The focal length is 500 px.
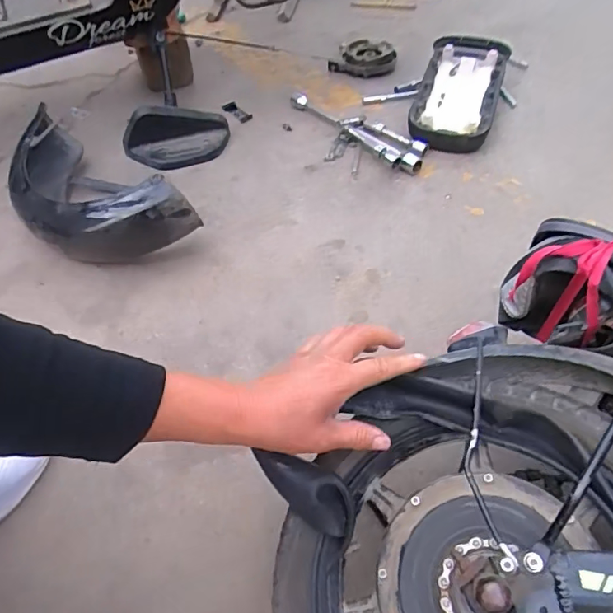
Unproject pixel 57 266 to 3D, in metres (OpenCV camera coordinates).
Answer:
(-0.388, -0.062, 0.779)

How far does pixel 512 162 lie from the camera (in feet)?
3.010

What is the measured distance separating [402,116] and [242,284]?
0.559m

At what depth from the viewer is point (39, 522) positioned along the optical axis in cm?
55.2

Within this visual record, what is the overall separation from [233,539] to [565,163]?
2.722 ft

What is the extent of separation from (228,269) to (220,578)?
0.423 meters

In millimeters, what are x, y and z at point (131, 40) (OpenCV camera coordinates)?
(-336, -510, 963)

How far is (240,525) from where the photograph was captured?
1.770 feet

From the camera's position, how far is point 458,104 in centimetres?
99.4

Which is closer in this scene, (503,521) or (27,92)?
(503,521)

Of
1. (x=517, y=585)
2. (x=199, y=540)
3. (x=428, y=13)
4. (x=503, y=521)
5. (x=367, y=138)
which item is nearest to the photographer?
(x=517, y=585)

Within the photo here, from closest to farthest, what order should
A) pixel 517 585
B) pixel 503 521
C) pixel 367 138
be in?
pixel 517 585, pixel 503 521, pixel 367 138

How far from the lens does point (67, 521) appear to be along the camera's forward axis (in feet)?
1.812

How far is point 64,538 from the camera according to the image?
540 millimetres

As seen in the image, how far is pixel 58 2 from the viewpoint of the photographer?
83.9 centimetres

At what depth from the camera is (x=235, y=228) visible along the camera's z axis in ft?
2.704

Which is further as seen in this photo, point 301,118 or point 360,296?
point 301,118

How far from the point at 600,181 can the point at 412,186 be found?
31.8 centimetres

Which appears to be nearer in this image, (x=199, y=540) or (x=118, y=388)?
(x=118, y=388)

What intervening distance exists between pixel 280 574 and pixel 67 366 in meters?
0.239

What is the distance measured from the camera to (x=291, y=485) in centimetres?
40.9

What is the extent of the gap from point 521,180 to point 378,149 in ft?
0.840

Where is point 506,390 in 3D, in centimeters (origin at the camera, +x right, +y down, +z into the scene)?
(17.0, 7.1, 42.7)
